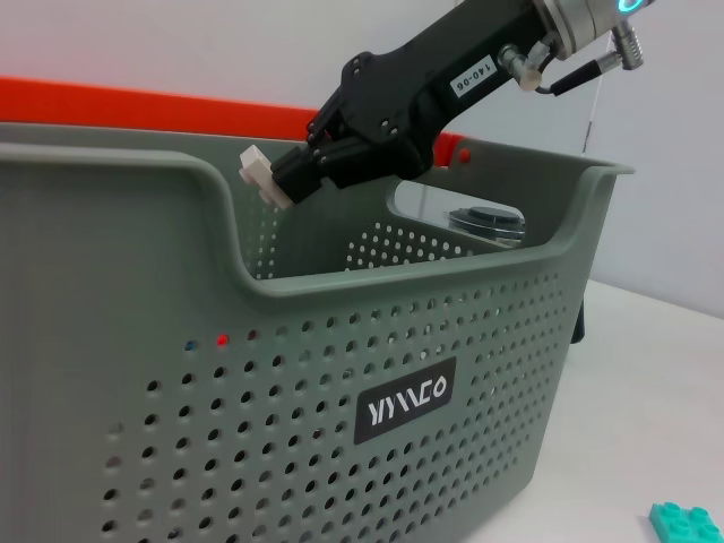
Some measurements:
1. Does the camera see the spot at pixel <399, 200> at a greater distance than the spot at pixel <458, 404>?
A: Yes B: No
A
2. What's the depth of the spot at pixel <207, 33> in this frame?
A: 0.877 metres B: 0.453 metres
B
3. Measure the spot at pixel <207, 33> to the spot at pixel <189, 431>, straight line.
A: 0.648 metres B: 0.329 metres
B
